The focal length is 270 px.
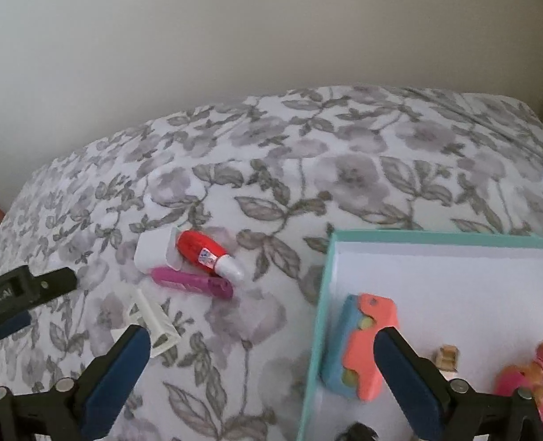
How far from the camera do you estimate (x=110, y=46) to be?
379mm

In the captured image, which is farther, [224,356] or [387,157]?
[387,157]

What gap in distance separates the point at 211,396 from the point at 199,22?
19.68 inches

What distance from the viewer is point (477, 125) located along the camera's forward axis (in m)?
0.270

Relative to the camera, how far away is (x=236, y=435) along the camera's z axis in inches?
6.00

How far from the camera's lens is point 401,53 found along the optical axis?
339 mm

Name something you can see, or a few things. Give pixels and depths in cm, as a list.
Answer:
- teal tray [323, 312]: 17.1 cm

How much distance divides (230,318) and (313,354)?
83 mm

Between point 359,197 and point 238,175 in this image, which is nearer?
point 359,197

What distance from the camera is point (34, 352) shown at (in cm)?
23.1

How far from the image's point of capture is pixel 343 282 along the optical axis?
20.1 cm

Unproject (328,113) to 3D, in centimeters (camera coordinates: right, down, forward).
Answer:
(7.6, -14.2, 33.7)

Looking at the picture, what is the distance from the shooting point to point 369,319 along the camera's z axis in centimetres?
16.3

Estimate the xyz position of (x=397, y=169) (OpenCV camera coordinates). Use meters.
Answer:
(0.123, -0.052, 0.245)

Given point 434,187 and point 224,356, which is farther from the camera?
point 434,187

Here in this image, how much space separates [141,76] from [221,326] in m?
0.478

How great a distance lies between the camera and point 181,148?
0.377 meters

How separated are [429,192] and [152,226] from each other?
0.299 metres
